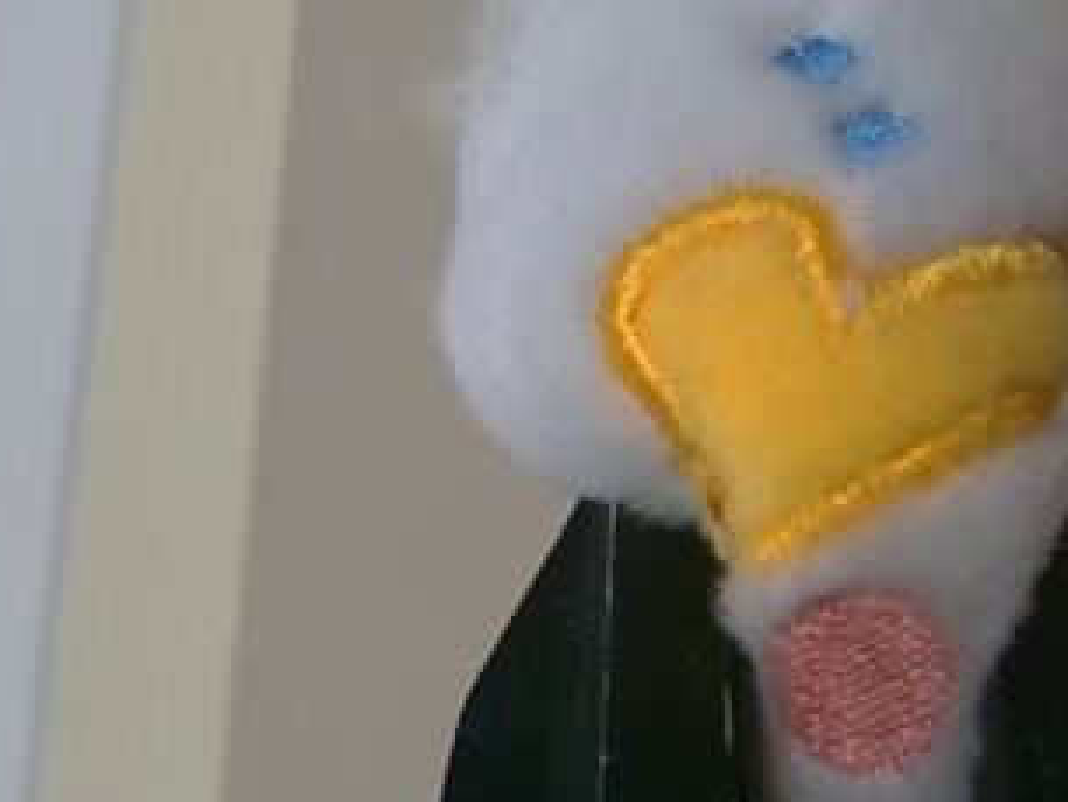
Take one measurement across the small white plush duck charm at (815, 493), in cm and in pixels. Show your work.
Actual span ~ 2.9 cm
Edge pixels: (480, 416), (1050, 548)
Apparent span = sqrt((1050 - 480)**2 + (548 - 416)**2) = 585 px
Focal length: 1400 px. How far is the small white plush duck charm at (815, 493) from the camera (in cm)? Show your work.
Depth = focal length * actual span / apparent span = 1400 * 2.9 / 585 = 6.9 cm
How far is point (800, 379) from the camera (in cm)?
6.5
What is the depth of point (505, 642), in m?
0.07
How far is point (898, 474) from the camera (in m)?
0.06
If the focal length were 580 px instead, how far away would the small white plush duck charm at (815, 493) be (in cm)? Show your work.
Depth = focal length * actual span / apparent span = 580 * 2.9 / 585 = 2.9 cm
